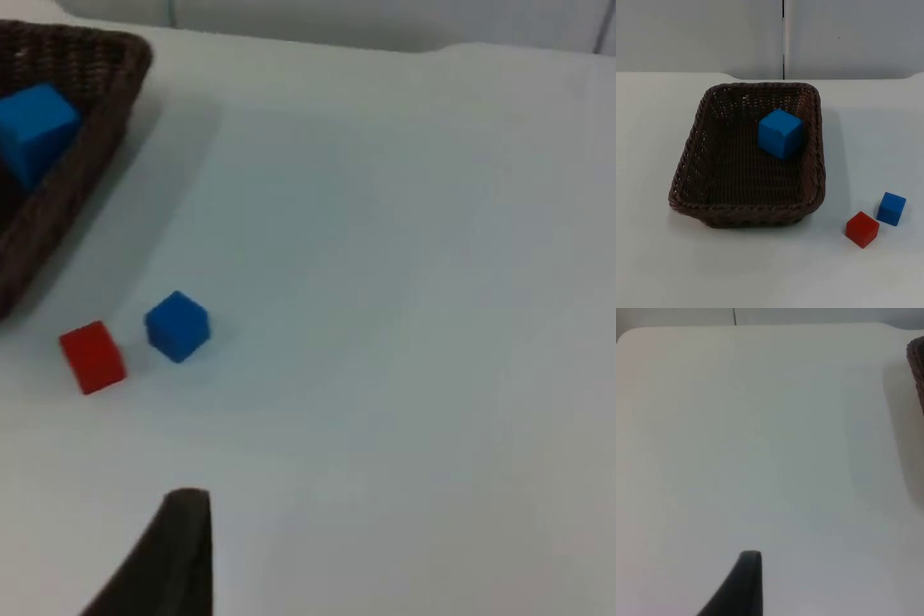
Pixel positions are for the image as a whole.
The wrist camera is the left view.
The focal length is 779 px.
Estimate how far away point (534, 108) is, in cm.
64.8
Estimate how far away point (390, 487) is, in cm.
42.9
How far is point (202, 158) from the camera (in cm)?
62.7
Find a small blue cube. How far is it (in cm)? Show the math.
Location: (174, 326)
Edges: (156, 347), (199, 304)
Span in the image = √((199 - 156)² + (347 - 304)²) = 61 px
Physical span ≈ 4.0 cm
Depth = focal length · physical span / span in the image = 779 · 4.0 / 61 = 51.1 cm
